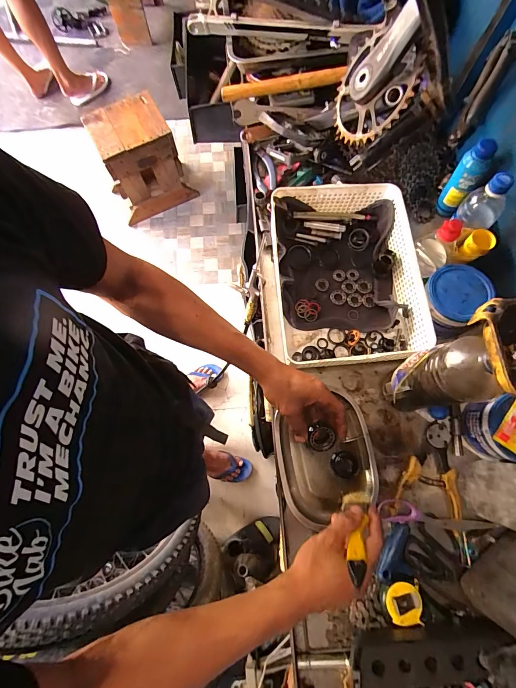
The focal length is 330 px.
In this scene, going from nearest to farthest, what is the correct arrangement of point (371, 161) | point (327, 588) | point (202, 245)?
point (327, 588) → point (371, 161) → point (202, 245)

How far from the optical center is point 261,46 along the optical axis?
0.699m

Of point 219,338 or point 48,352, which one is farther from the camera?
point 219,338

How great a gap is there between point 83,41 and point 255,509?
2.608 metres

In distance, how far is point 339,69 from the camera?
0.671 meters

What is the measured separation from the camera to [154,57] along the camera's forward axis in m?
1.813

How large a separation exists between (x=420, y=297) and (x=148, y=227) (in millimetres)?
1457

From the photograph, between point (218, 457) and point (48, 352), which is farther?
point (218, 457)

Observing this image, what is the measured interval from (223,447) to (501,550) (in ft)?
3.257

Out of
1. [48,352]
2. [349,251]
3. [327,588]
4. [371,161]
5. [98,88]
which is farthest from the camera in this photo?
[98,88]

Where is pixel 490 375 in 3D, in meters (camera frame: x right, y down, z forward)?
(0.250, 0.034, 0.352)

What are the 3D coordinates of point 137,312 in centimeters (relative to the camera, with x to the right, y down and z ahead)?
(-16.6, -4.3, 45.2)

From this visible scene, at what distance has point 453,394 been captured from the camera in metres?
0.385

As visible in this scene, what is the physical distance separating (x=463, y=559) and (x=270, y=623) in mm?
347

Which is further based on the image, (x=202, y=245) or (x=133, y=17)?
(x=133, y=17)

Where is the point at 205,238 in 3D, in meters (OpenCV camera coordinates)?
(-0.256, -0.515, 1.605)

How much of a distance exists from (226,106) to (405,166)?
54.6 centimetres

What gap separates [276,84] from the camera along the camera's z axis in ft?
2.297

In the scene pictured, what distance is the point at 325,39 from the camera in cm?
66.7

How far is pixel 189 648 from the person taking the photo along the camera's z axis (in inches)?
13.29

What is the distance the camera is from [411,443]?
1.839 feet

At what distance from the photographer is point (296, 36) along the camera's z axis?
67.0 cm

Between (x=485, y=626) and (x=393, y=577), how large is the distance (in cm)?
13.0
